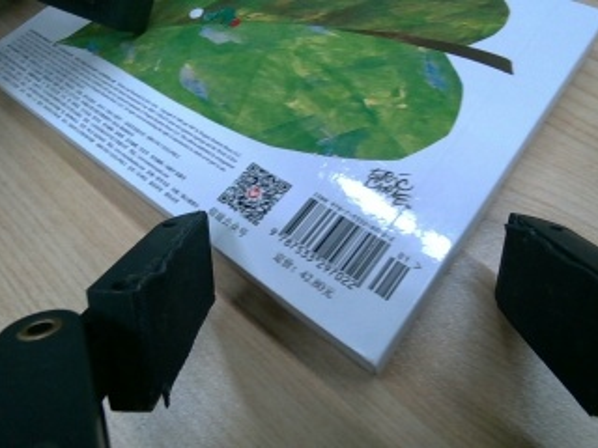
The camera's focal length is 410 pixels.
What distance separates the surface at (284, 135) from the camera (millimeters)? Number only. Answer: 114
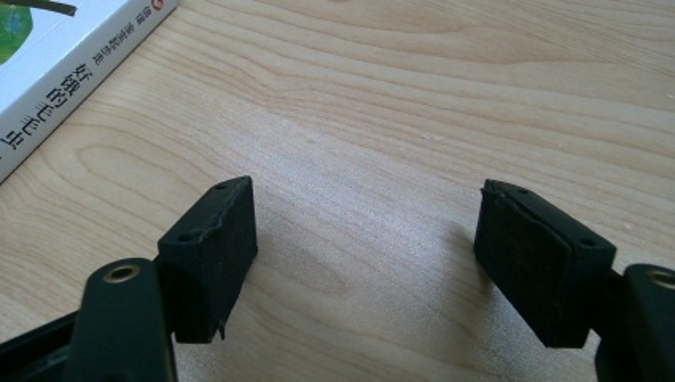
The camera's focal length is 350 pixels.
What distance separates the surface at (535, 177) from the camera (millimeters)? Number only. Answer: 117
